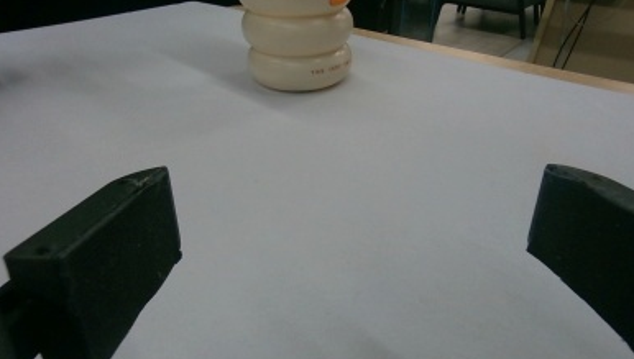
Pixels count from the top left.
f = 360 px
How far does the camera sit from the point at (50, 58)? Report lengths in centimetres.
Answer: I'd estimate 43 cm.
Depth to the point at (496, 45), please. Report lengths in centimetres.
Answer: It's roughly 276 cm from the lens.
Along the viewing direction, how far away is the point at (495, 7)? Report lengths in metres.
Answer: Estimated at 2.88 m.
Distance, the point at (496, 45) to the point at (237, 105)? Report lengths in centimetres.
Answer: It's about 302 cm.
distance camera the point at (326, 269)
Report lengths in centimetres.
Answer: 17 cm from the camera.
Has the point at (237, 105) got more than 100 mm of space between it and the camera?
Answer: yes
